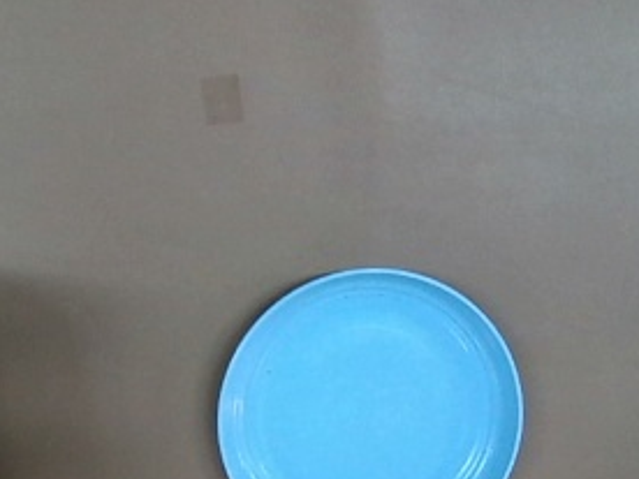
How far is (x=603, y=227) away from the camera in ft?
1.998

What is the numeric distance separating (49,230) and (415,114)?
0.805 feet

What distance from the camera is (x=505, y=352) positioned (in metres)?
0.583

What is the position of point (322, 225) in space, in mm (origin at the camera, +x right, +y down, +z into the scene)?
(1, -8, 587)

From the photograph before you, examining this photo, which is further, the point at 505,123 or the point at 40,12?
the point at 505,123

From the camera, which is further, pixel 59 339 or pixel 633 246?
pixel 633 246

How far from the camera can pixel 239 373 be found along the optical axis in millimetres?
569

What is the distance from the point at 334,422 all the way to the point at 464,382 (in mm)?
89

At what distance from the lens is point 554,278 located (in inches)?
23.91

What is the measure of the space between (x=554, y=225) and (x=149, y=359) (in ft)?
0.921

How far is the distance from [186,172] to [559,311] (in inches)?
10.37

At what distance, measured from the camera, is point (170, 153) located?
0.573m

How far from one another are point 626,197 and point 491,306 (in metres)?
0.113

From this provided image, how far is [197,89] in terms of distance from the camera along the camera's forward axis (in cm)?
57.3

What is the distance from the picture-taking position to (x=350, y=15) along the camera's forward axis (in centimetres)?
58.1

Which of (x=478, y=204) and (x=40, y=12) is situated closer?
(x=40, y=12)

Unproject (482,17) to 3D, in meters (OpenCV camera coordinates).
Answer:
(0.102, -0.140, 0.592)

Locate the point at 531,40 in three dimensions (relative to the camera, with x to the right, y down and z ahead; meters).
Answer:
(0.134, -0.126, 0.596)

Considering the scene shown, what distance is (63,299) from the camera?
57.0 cm

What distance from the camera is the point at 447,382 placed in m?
0.593

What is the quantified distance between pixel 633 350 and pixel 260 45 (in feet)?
1.052
